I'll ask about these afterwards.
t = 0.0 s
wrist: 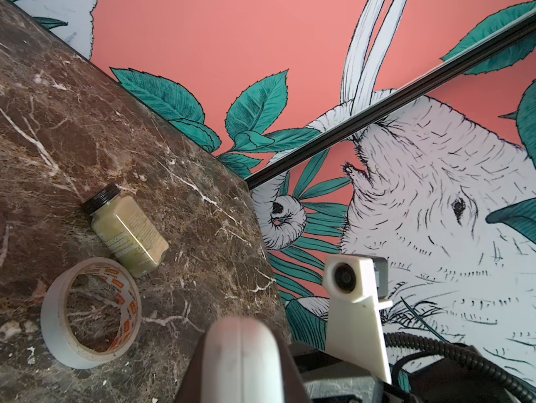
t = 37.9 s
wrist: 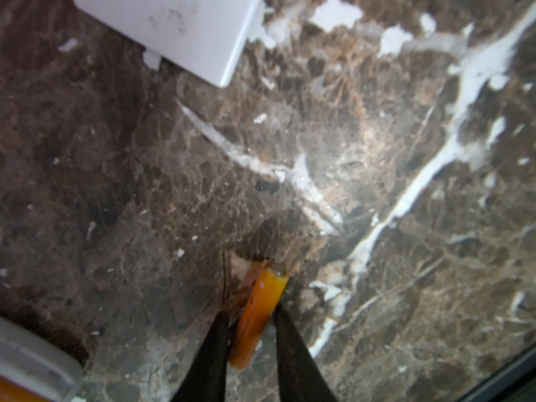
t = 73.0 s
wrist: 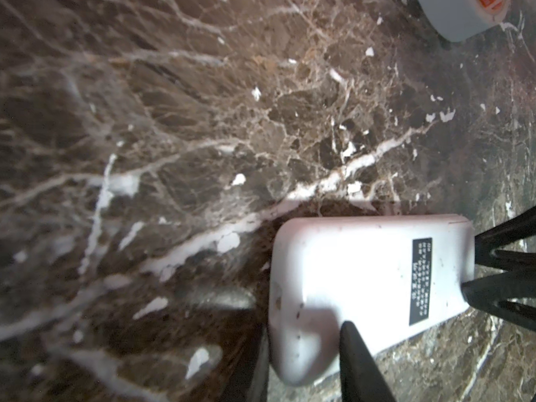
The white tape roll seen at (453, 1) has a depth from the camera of 13.6 cm.
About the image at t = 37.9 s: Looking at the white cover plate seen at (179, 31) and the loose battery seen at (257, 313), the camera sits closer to the white cover plate.
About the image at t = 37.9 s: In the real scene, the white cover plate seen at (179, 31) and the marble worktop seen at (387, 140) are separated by 7.5 cm, point to point.
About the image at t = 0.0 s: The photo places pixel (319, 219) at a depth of 84.1 cm.
